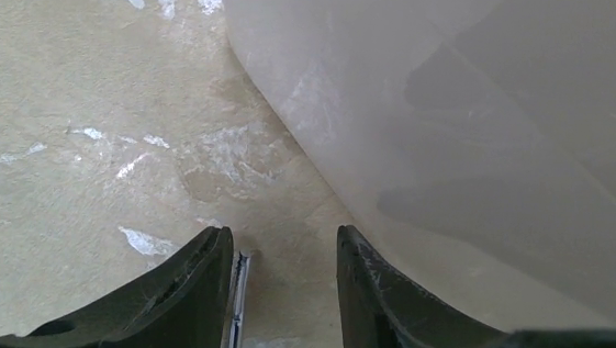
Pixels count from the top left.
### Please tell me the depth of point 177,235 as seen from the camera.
Roughly 16.7 centimeters from the viewpoint.

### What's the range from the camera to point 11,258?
About 15.9 centimeters from the camera.

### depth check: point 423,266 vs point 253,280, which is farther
Point 253,280 is further.

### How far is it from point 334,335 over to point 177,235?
That's roughly 6.7 centimeters.

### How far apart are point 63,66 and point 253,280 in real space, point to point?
Roughly 10.1 centimeters in a straight line.

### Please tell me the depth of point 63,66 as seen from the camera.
I'd estimate 16.3 centimeters.

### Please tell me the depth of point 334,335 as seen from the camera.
17.4 centimeters from the camera.

